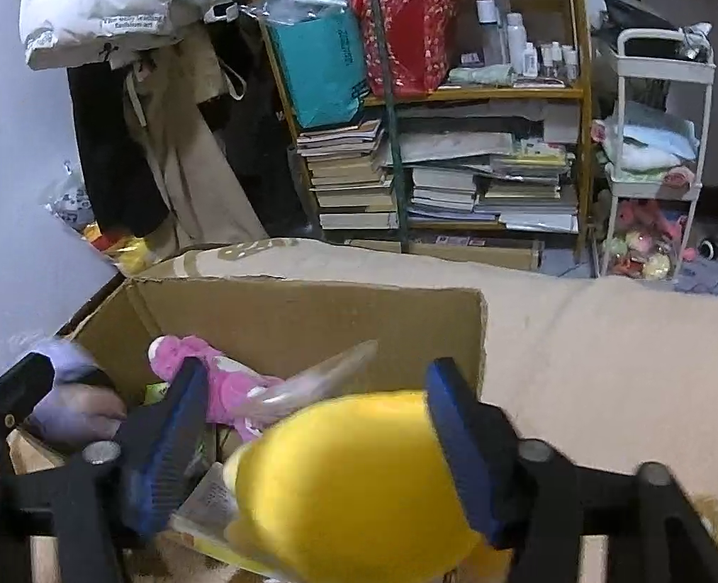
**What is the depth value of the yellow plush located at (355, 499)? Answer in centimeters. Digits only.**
11.0

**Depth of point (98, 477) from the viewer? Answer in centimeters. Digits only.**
6.4

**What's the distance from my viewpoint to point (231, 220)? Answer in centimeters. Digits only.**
107.9

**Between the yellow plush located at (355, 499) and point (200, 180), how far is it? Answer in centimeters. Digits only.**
103.0

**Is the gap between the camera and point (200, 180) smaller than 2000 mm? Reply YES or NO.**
YES

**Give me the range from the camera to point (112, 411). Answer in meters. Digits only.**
0.203

